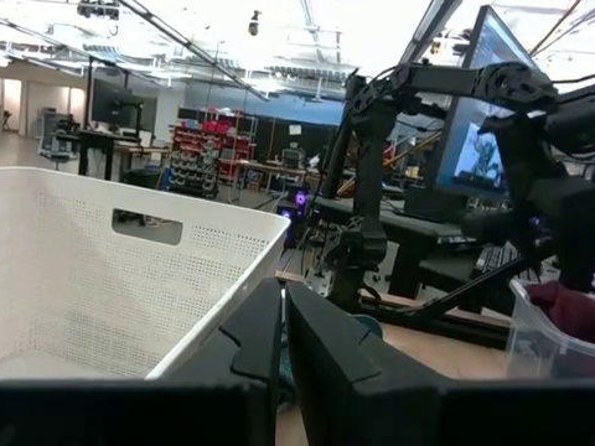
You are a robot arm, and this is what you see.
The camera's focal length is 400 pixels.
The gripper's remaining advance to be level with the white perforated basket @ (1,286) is 26cm.
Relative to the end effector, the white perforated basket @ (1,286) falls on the left.
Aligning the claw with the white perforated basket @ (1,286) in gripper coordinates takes 26cm left and 14cm down.
